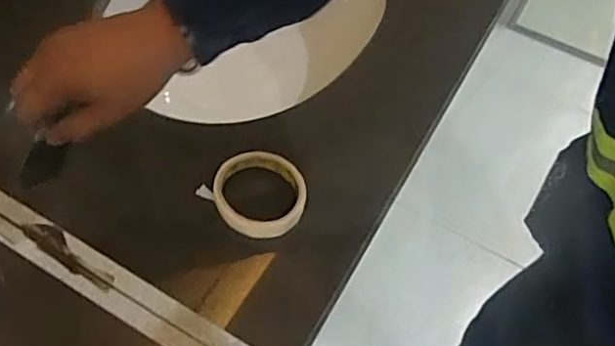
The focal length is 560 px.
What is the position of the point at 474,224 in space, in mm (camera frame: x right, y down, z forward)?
(426, 134, 1491)

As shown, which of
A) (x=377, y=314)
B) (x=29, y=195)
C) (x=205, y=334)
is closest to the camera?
(x=205, y=334)

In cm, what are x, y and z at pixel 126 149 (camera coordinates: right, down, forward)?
(-18.9, -2.5, 57.0)

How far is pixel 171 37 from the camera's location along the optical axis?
0.409 meters

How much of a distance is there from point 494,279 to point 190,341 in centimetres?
110.3

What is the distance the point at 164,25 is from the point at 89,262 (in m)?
0.238

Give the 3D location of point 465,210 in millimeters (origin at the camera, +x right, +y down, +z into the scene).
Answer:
(408, 100, 1506)

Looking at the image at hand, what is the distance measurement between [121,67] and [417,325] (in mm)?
1128

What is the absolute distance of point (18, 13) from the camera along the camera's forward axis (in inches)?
28.49

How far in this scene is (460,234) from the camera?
1.481 metres

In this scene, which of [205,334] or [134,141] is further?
[134,141]

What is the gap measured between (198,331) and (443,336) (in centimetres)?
97.6

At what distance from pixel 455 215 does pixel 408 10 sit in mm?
804

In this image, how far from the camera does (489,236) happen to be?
1.479m

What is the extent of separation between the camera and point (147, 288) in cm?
49.9

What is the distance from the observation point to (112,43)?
1.335 ft

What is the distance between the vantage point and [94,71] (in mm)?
402

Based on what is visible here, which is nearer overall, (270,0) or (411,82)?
(270,0)

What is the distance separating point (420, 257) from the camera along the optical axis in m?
1.453

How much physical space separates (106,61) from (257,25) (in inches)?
4.57

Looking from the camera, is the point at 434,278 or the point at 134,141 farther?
the point at 434,278

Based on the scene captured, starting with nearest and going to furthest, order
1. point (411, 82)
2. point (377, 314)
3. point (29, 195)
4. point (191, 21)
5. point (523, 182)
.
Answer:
1. point (191, 21)
2. point (29, 195)
3. point (411, 82)
4. point (377, 314)
5. point (523, 182)

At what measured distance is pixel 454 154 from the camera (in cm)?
154.3
